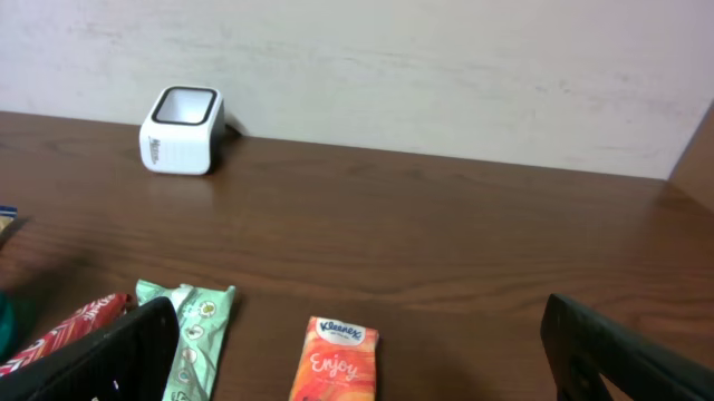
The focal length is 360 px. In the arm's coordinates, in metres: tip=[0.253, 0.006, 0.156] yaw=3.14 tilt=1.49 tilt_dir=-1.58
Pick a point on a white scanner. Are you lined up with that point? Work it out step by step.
White scanner: at (181, 130)
Where the gripper would land if it went straight down: below the picture
Offset right in the picture: about -0.212 m
Offset up in the picture: about 0.367 m
Picture right, in the arm's axes = (cos(yaw), sin(yaw)) = (cos(3.14), sin(3.14)) = (-1.000, 0.002)
Picture up, in the arm's axes = (-sin(yaw), cos(yaw)) = (-0.002, -1.000)
Move = offset right * picture right + offset up * picture up = -0.212 * (-1.000, 0.002) + 0.367 * (-0.002, -1.000) = (0.211, -0.367) m
New position = tip + move = (0.253, 0.006) + (0.211, -0.367) = (0.464, -0.361) m
Distance to move = sqrt(0.211^2 + (-0.367)^2) = 0.423 m
Lined up (within 0.02 m)? 0.423 >= 0.02, so no
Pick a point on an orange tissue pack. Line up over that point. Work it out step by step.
Orange tissue pack: at (335, 359)
Where the gripper would land if it went straight down: below the picture
Offset right in the picture: about -0.003 m
Offset up in the picture: about 0.083 m
Picture right, in the arm's axes = (cos(yaw), sin(yaw)) = (cos(3.14), sin(3.14)) = (-1.000, 0.002)
Picture up, in the arm's axes = (-sin(yaw), cos(yaw)) = (-0.002, -1.000)
Move = offset right * picture right + offset up * picture up = -0.003 * (-1.000, 0.002) + 0.083 * (-0.002, -1.000) = (0.003, -0.083) m
New position = tip + move = (0.253, 0.006) + (0.003, -0.083) = (0.256, -0.077) m
Distance to move = sqrt(0.003^2 + (-0.083)^2) = 0.083 m
Lined up before moving (within 0.02 m)? 0.083 >= 0.02, so no
